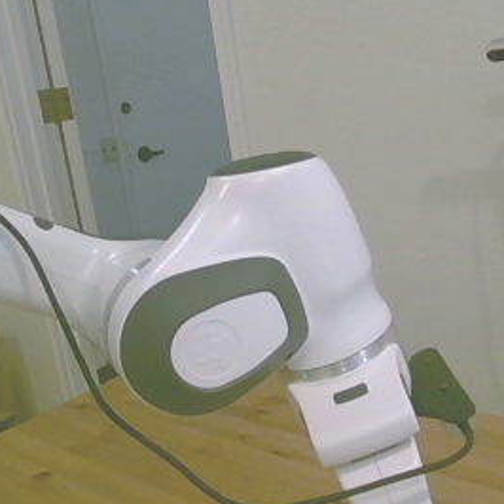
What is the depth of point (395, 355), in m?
0.474
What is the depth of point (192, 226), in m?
0.443
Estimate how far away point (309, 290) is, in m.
0.449
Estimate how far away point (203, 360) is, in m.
0.415
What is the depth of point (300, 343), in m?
0.442
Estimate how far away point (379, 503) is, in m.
0.433
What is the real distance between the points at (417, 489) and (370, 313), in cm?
11.0
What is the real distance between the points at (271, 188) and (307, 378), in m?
0.124
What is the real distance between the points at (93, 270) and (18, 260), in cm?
5.0
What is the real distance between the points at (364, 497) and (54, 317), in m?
0.240
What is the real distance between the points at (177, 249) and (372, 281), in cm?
12.9
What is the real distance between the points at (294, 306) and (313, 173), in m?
0.081
